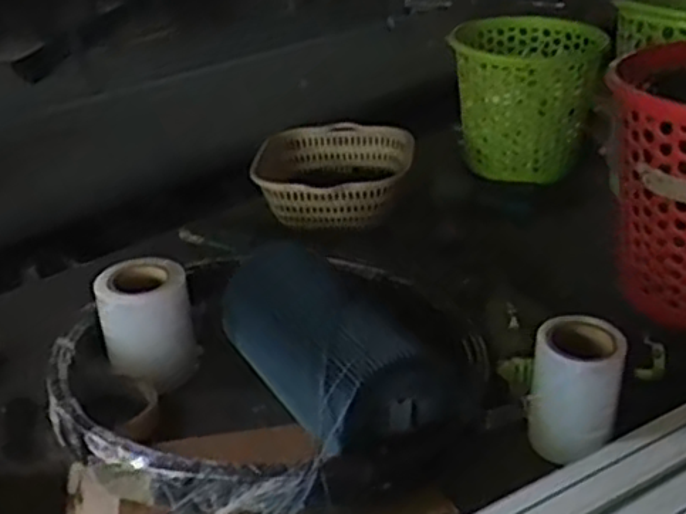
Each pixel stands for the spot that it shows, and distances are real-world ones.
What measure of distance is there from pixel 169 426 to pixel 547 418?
34.3cm

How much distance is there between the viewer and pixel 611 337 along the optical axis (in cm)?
71.1

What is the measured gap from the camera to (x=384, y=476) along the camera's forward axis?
0.65m

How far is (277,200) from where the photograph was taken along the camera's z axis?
1.10m

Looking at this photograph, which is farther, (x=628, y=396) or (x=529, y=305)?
(x=529, y=305)

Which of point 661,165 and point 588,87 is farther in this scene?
point 588,87

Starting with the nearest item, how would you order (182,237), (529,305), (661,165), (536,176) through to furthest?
1. (661,165)
2. (529,305)
3. (182,237)
4. (536,176)

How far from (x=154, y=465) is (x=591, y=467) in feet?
1.12

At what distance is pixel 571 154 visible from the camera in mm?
1267

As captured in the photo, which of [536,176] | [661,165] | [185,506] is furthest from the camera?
[536,176]

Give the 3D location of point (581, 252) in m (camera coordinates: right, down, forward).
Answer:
(0.302, -0.006, 1.083)

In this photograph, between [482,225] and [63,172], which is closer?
[482,225]

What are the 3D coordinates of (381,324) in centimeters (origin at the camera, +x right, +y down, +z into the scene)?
(3.1, 5.5, 70.6)

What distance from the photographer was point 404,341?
69.8cm

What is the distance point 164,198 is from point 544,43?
0.93 m

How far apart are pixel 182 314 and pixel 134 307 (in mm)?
56

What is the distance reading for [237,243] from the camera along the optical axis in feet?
3.55

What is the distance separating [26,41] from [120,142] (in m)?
0.31

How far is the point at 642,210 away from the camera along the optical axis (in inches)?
33.25

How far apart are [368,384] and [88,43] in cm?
163.4

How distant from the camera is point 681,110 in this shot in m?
0.76

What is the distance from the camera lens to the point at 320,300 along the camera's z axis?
29.38 inches

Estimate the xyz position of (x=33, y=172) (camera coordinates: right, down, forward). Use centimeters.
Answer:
(-64.5, -17.6, 181.1)
